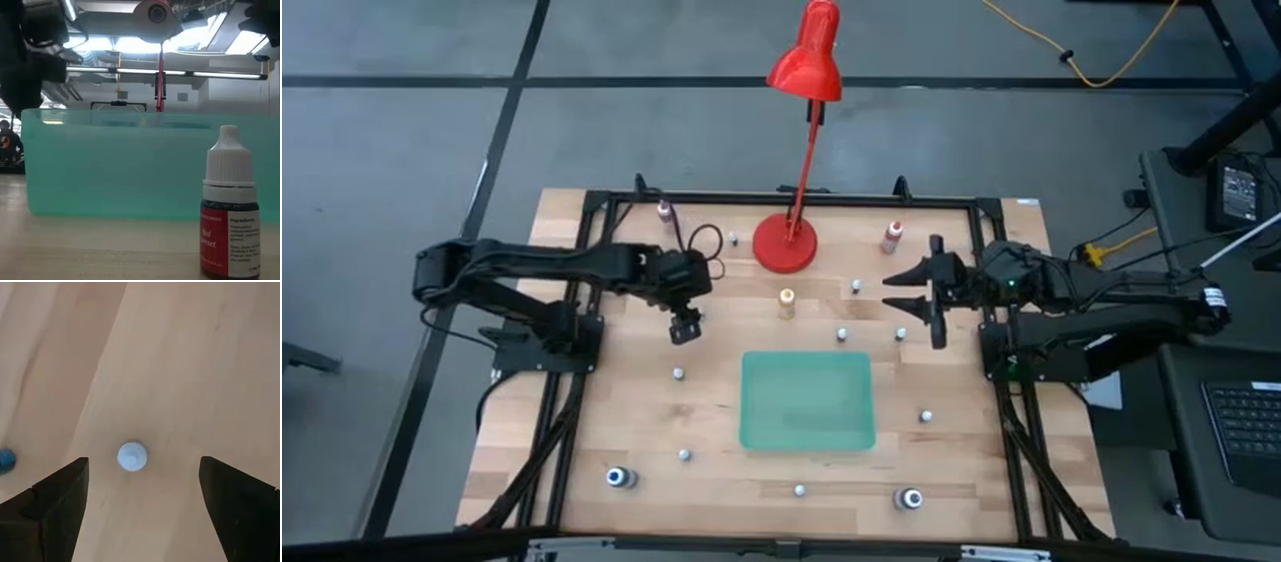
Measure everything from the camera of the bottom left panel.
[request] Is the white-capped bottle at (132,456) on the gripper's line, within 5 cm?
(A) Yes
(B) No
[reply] A
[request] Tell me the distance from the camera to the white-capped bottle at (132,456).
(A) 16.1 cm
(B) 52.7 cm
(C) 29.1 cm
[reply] A
